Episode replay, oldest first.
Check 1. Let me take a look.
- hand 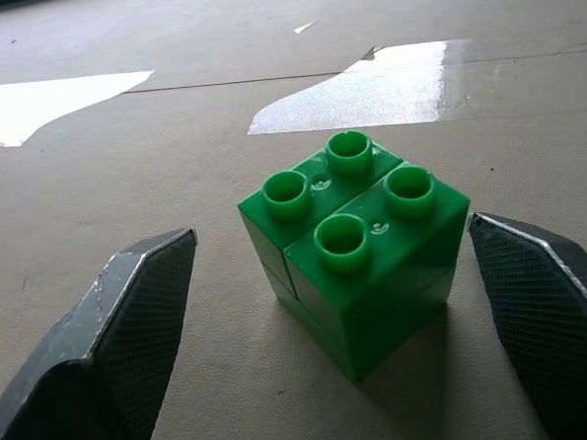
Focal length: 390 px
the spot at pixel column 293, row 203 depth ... 7.8 cm.
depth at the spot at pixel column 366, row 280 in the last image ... 6.9 cm.
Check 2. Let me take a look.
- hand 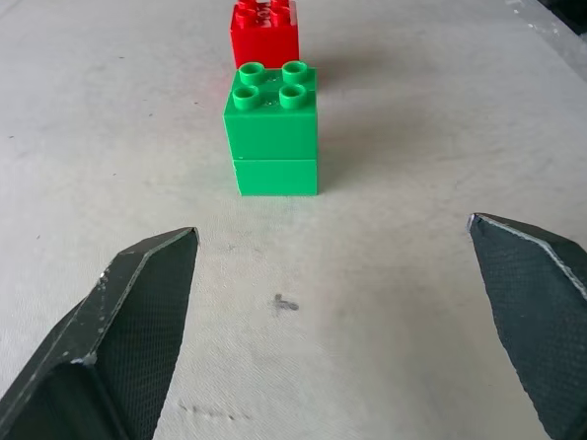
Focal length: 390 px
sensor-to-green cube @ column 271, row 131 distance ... 13.3 cm.
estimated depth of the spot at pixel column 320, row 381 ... 10.8 cm.
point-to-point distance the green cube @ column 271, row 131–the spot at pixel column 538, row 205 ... 10.2 cm.
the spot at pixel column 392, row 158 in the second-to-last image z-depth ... 8.6 cm.
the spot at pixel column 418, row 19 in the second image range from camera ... 25.1 cm.
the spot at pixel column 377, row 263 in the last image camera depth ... 13.2 cm.
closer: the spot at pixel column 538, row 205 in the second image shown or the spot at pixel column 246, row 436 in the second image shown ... The spot at pixel column 246, row 436 in the second image shown.
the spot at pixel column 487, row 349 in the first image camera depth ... 9.0 cm.
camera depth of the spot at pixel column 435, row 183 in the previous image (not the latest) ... 7.2 cm.
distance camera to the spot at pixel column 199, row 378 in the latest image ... 11.1 cm.
